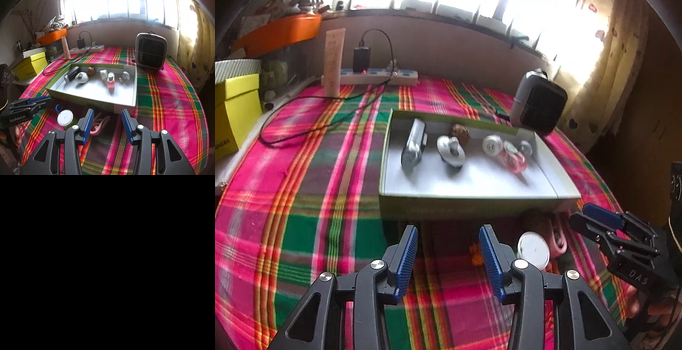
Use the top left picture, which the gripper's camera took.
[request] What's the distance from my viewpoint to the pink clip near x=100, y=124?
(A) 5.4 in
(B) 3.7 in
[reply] (A) 5.4 in
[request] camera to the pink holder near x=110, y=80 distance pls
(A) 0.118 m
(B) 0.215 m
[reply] (B) 0.215 m
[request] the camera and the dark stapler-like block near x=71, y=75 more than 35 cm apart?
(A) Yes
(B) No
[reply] (B) No
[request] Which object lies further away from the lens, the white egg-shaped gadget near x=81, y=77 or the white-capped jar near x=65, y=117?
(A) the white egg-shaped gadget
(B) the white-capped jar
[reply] (A) the white egg-shaped gadget
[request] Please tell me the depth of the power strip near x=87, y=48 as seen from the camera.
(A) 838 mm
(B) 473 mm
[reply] (B) 473 mm
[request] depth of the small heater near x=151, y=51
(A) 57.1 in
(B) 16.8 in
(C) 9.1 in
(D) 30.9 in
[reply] (C) 9.1 in
